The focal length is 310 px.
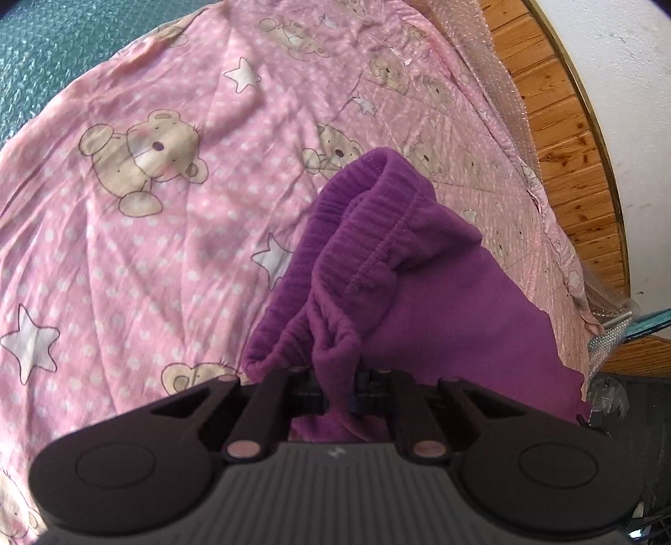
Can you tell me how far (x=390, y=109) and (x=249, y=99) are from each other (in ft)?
0.532

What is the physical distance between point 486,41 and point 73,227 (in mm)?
488

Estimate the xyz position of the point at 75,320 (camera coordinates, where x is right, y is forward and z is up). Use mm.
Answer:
(-102, 88, -13)

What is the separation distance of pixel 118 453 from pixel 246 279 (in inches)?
4.05

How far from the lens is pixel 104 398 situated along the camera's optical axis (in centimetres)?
9.0

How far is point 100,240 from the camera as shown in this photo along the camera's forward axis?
0.099 metres

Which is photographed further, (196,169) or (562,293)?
(562,293)

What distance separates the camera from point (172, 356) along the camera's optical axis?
11.3 centimetres

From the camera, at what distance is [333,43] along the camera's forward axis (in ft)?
0.773

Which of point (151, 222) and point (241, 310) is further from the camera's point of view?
point (241, 310)

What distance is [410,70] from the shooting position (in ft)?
1.082

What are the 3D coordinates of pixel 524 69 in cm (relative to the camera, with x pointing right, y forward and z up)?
(31.8, 37.1, 37.5)

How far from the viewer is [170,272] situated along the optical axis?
11.9 cm

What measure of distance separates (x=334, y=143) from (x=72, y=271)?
17.9 centimetres

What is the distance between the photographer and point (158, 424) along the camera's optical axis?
0.061 m

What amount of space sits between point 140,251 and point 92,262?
0.022m

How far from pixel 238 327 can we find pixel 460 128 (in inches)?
16.16

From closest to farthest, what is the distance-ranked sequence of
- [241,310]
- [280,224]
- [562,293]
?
[241,310] < [280,224] < [562,293]

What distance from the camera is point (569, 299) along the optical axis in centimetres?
71.0

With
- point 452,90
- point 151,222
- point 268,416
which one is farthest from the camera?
point 452,90

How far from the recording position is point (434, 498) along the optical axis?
0.045 m

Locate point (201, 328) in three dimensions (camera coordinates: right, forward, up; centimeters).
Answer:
(-5.9, 12.4, -1.8)

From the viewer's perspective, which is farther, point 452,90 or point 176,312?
point 452,90
